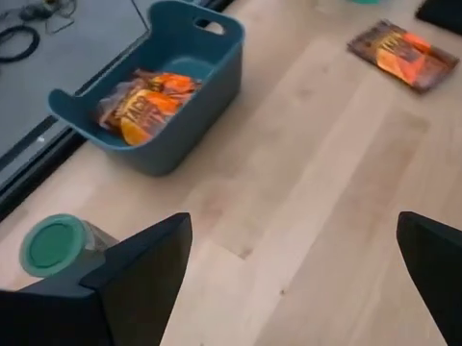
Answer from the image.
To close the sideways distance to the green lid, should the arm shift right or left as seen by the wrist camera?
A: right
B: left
B
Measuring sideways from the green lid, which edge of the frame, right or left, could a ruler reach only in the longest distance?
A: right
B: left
A
